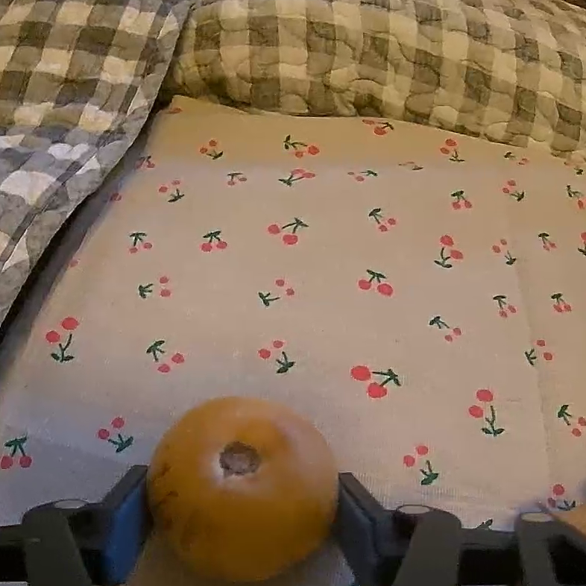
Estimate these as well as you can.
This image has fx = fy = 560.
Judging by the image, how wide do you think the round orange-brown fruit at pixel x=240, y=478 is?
About 4.5 cm across.

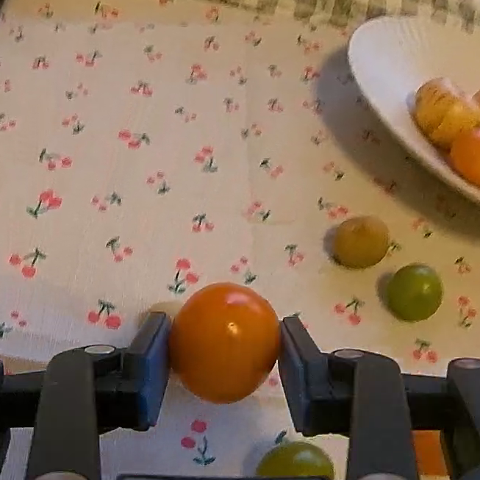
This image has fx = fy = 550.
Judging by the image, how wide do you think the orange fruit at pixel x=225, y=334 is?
About 2.9 cm across.

